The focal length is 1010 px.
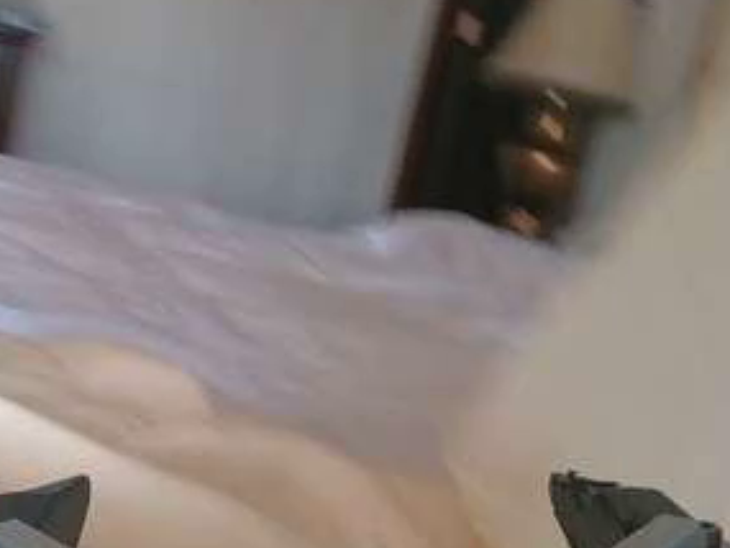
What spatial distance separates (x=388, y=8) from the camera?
4004 millimetres

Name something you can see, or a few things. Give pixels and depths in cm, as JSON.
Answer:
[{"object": "clothes", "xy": [88, 403], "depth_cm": 47.7}]

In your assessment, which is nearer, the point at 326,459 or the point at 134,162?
the point at 326,459

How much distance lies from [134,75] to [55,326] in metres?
3.119

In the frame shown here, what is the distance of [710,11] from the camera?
2736 millimetres

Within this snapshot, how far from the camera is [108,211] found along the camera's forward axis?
4.468 ft

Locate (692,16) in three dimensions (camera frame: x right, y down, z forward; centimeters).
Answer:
(87.3, -69.2, 279.0)

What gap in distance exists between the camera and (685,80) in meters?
2.773

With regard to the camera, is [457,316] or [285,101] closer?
[457,316]

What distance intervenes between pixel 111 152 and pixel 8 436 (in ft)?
11.135

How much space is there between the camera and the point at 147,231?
4.141 feet

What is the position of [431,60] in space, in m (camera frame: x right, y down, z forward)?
(0.256, -0.846, 4.023)

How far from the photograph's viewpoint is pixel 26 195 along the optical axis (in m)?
1.292

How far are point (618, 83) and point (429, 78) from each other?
1374 mm

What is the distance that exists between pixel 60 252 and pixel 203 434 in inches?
21.66

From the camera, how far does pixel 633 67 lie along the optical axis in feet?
9.198

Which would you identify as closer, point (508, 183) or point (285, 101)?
point (508, 183)

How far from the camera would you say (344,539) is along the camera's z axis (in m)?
0.444
